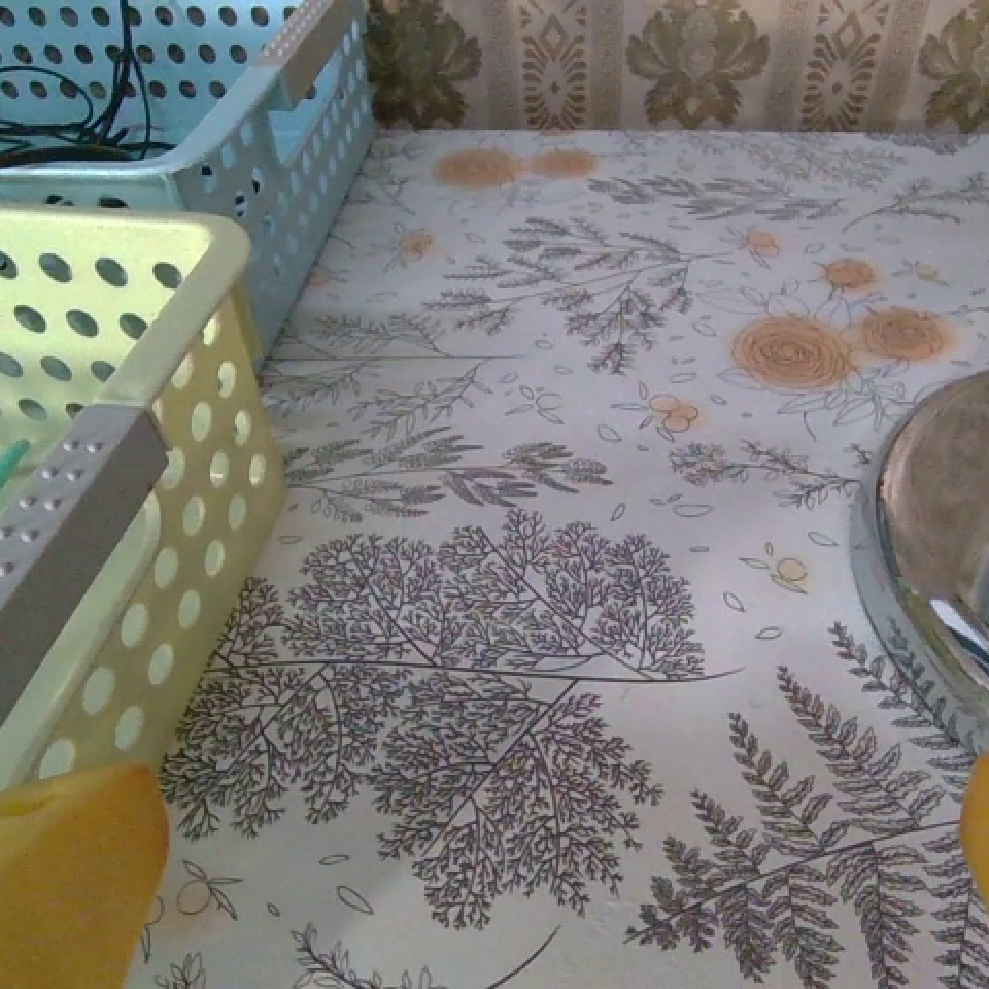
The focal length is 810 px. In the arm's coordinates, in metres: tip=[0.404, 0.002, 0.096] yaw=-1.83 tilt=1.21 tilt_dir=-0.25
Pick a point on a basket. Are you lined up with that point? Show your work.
Basket: pixel (50, 340)
Going straight down, the gripper lands at: (574, 977)
Gap right in the image ≈ -0.131 m
Gap up in the image ≈ 0.136 m
Image right, in the arm's axes = (cos(yaw), sin(yaw)) = (cos(-1.83), sin(-1.83)) = (-0.256, -0.967)
Image up, in the arm's axes = (-sin(yaw), cos(yaw)) = (0.967, -0.256)
Move = gap right × image right + gap up × image up = -0.131 × (-0.256, -0.967) + 0.136 × (0.967, -0.256) = (0.165, 0.092) m
Goal = tip + move = (0.404, 0.002) + (0.165, 0.092) = (0.569, 0.094) m
Distance to move = √(0.165² + 0.092²) = 0.189 m
Lined up (within 0.02 m)? 0.189 ≥ 0.02, so no
